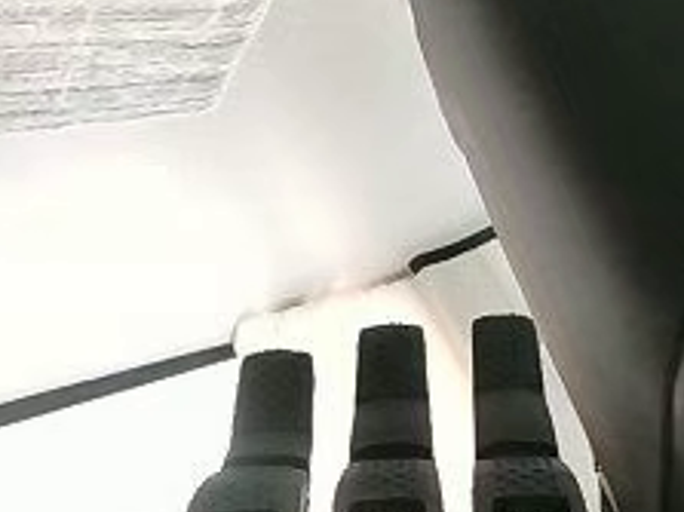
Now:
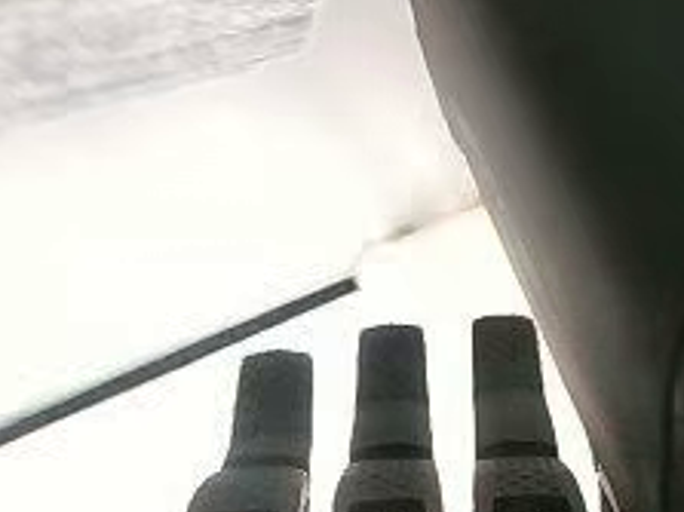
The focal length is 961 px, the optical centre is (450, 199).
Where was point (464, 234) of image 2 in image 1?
[349, 313]
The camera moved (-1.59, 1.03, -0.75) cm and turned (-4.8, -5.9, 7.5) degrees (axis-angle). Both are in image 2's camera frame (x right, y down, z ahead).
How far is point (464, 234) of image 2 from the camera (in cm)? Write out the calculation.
Match in image 1: (349, 313)
Lens distortion: small
Corrected for the turn = (349, 313) rotated by (4.8, 5.9, -7.5) degrees = (459, 237)
Shift in x = 459 - 464 = -5 px, too small to triangulate
Depth by eye ≈ 333.5 cm
